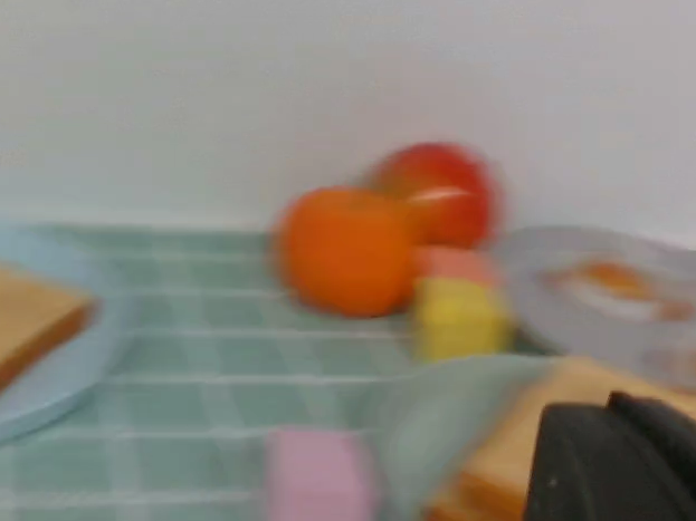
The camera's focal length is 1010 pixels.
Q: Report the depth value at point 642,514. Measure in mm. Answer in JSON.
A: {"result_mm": 98}
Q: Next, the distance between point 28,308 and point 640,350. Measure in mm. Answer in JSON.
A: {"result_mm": 325}
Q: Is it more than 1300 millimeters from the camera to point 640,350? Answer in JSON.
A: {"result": false}
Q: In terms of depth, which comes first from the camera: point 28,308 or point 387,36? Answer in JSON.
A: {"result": "point 28,308"}
